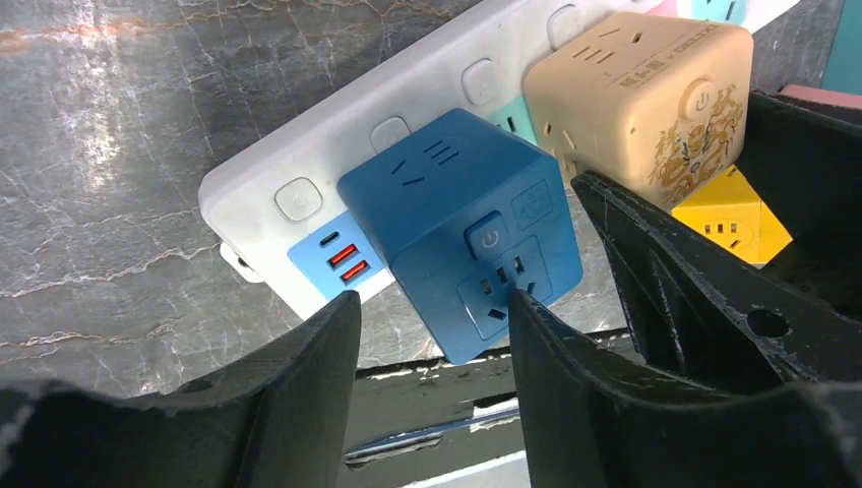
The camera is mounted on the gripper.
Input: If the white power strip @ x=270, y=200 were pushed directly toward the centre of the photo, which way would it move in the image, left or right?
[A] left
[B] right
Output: [B] right
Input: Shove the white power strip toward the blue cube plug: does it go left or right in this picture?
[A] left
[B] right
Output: [B] right
